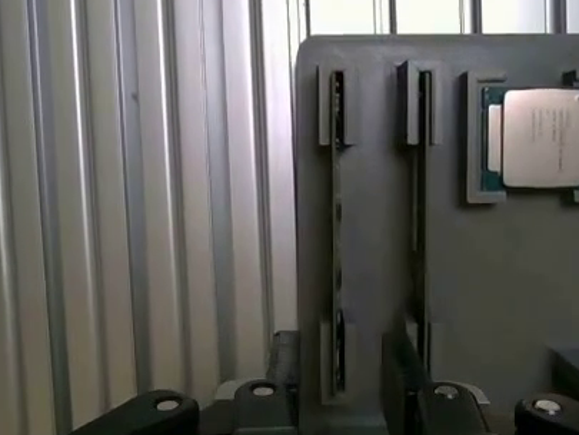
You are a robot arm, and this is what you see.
[request] In three-dimensional space, how far apart are the ram at (336, 245) and the holder at (526, 296)?
[reply] 9.3 centimetres.
[request] Depth of the holder at (526, 296) from the viewer?
[reply] 25.9 centimetres.
[request] What's the z-distance of pixel (90, 272) from the camera?
[reply] 26.3 centimetres.
[request] Tell me the distance from the camera to the ram at (336, 245).
[reply] 24.5 centimetres.
[request] Determine whether pixel (183, 434) is positioned at a distance of less than 20 centimetres from the camera.
[reply] Yes.
[request] Determine the distance from pixel (242, 367) to pixel (90, 272).
[reply] 8.3 centimetres.
